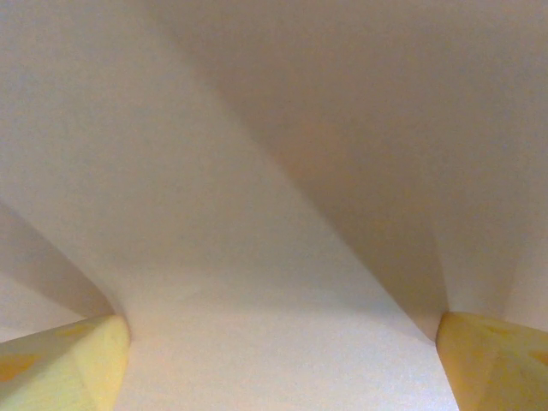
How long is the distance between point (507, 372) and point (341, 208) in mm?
47

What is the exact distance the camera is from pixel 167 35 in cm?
6.7

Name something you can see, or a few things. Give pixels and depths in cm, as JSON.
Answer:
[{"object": "sheet", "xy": [258, 214], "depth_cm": 8.1}]

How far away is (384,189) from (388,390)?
65mm

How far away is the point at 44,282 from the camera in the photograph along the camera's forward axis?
0.300 ft

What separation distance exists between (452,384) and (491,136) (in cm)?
6.3

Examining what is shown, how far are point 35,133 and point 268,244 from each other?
0.060 meters

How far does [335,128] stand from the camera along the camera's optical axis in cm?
7.3

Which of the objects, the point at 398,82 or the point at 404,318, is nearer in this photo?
the point at 398,82

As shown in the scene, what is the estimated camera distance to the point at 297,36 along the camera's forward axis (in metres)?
0.067

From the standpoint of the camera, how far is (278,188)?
79 millimetres

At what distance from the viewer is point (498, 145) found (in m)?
0.073

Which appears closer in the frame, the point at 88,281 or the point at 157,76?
the point at 157,76

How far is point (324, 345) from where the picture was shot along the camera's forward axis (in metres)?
0.096

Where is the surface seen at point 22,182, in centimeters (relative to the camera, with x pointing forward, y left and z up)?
(8.0, 6.2, 0.6)

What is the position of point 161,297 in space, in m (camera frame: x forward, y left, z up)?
(0.092, 0.032, -0.025)

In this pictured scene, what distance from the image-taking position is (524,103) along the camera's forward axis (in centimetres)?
7.0
